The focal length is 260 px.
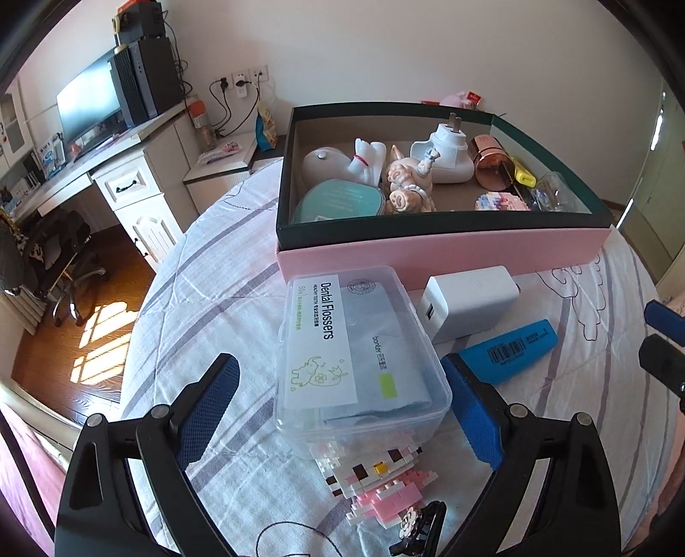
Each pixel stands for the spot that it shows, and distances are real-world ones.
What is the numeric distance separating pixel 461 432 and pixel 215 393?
11.4 cm

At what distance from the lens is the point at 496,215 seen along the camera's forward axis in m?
0.12

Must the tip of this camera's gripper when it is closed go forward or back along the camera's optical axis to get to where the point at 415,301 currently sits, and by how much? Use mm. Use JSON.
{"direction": "forward", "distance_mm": 26}

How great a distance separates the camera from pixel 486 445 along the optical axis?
6.0cm

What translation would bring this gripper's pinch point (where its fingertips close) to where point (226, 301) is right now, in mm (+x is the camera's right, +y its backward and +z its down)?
(-72, -30, -22)

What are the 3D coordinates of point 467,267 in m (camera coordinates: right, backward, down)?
(0.081, -0.151, -0.009)

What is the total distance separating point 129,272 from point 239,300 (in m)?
1.53

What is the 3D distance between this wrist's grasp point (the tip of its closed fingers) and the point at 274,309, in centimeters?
5.0

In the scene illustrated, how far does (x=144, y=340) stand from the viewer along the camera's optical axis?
145mm

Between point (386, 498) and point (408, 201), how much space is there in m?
0.16

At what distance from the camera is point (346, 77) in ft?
3.12

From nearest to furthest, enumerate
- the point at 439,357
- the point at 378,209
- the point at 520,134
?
1. the point at 439,357
2. the point at 378,209
3. the point at 520,134

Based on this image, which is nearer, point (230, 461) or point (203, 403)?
point (203, 403)

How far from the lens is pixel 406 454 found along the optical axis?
0.09m

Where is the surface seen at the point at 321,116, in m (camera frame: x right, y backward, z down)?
(-0.018, -0.270, -0.198)

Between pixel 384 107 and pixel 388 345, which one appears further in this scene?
pixel 384 107

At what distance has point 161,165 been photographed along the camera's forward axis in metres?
0.74

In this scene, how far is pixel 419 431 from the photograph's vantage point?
0.08 m

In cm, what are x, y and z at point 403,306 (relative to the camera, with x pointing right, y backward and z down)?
(3.0, -11.4, 1.1)

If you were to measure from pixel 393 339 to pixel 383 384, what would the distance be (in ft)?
0.07

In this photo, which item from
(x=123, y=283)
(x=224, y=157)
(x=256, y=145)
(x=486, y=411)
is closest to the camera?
(x=486, y=411)

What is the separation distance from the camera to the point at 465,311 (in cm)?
11.6

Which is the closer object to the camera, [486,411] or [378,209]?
[486,411]

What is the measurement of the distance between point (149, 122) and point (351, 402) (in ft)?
3.60

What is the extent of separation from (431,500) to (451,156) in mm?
257

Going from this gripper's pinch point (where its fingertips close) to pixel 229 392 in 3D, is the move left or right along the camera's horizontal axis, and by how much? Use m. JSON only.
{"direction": "left", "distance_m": 0.044}

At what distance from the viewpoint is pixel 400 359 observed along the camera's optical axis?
9.0 cm
